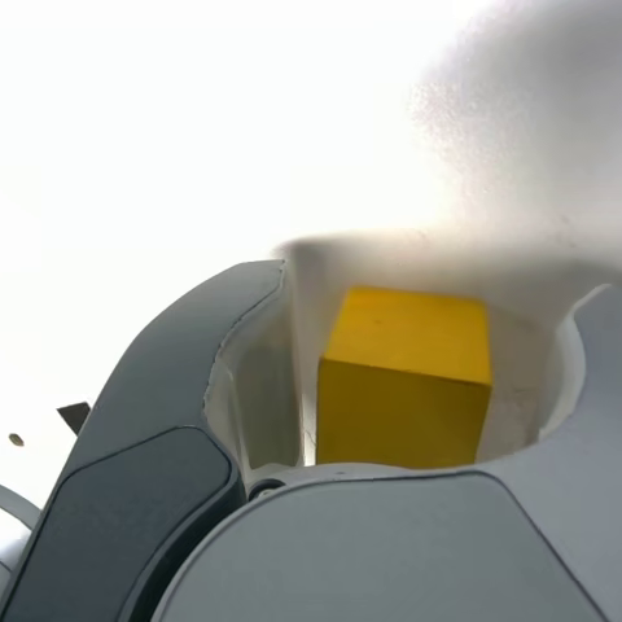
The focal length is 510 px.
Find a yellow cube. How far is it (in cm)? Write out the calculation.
Position in the image: (403, 366)
Edge pixels: (318, 373), (490, 384)
Size in the image = sqrt((490 - 318)^2 + (384 - 373)^2) = 172 px
Actual size: about 4.0 cm
Depth = focal length * actual size / size in the image = 510 * 4.0 / 172 = 11.9 cm
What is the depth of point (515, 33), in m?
0.11
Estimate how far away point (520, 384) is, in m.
0.15
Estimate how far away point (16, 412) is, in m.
0.24
